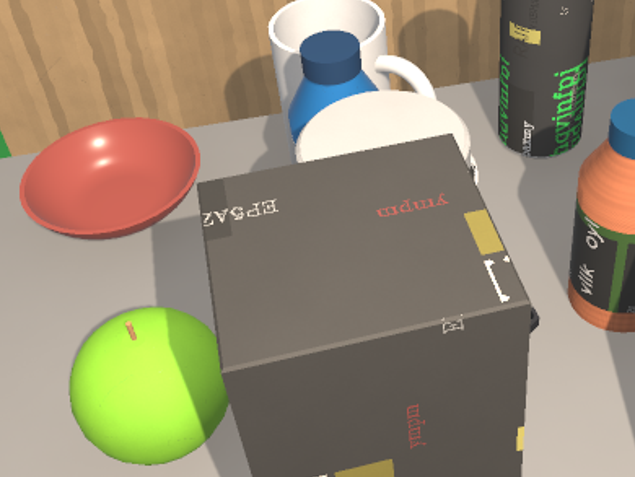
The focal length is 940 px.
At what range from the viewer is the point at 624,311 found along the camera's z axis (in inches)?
18.30

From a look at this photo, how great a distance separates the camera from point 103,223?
57.8 cm

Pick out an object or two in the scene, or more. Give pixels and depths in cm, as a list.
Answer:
- box (376, 404): 23.9 cm

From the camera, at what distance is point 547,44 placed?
518 mm

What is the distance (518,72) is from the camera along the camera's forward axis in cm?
53.9

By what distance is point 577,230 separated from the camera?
18.00 inches

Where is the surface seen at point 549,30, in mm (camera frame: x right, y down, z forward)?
(128, -116, 511)

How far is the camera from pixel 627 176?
41.7 centimetres

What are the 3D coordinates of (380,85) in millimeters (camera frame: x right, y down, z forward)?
(37, -89, 547)

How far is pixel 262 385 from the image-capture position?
0.225m

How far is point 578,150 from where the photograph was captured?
0.582m
